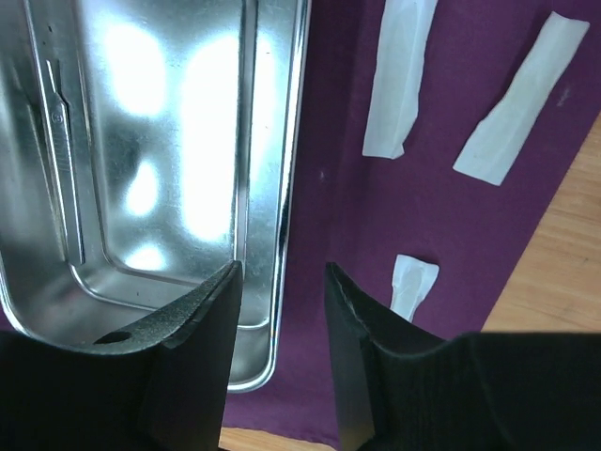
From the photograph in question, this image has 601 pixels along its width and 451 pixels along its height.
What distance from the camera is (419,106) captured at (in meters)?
0.168

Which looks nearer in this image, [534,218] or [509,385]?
[509,385]

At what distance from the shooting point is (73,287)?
240mm

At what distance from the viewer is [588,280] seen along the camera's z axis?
18.8 centimetres

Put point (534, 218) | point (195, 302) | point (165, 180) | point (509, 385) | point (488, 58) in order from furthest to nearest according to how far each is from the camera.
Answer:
point (165, 180)
point (534, 218)
point (488, 58)
point (195, 302)
point (509, 385)

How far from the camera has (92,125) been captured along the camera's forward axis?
200 mm

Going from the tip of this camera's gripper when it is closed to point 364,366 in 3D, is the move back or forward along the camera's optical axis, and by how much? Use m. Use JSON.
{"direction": "back", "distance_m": 0.086}

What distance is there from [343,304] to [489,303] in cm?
14.0

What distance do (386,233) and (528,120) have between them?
0.082 m

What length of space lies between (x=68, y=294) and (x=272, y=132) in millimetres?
172

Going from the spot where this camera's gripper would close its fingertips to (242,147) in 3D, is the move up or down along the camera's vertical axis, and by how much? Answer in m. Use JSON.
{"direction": "up", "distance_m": 0.059}

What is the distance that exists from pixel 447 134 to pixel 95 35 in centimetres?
18.0

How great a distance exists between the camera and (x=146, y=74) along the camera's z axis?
18.5cm

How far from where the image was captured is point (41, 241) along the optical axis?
0.734 ft

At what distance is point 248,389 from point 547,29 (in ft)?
0.721

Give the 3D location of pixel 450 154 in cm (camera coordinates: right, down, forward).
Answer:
(7.3, -3.3, 17.3)

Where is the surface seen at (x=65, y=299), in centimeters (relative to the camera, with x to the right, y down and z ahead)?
(-15.0, 4.9, 23.3)

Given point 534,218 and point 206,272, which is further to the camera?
point 206,272

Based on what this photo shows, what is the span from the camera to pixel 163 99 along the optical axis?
188 millimetres

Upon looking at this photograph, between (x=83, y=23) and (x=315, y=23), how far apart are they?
0.117m

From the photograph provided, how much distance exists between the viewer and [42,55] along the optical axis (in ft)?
0.622

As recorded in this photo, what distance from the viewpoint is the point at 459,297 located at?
7.95 inches

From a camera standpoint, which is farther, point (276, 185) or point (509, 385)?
point (276, 185)

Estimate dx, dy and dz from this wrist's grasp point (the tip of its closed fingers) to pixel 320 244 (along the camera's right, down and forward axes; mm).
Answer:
(19, -8, 54)

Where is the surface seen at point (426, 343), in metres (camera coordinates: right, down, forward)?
(0.025, 0.023, 0.069)

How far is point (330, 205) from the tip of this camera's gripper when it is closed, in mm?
58

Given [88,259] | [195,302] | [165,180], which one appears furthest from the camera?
[88,259]
